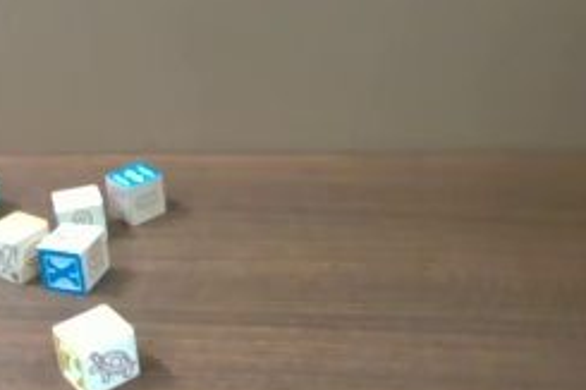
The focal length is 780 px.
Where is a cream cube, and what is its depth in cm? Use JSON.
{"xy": [15, 233], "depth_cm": 47.2}
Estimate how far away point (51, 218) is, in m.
0.55
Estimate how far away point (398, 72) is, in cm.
61.6
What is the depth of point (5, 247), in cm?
46.7
